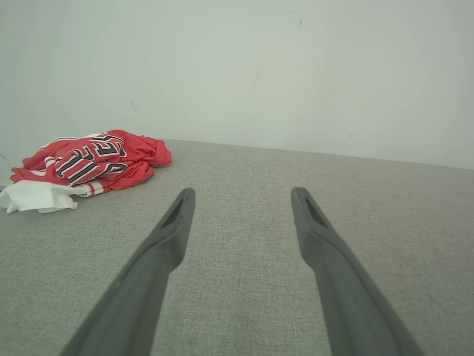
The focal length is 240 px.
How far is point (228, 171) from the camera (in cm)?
38.2
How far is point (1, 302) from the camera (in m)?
0.191
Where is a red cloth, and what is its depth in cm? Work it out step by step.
Pixel: (113, 157)
Edge pixels: (11, 176), (169, 152)
Size in pixels = sqrt((169 - 11)^2 + (176 - 152)^2) = 160 px
True size: about 22.6 cm
Depth = focal length * true size / size in pixels = 240 * 22.6 / 160 = 33.9 cm
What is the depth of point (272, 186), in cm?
34.8
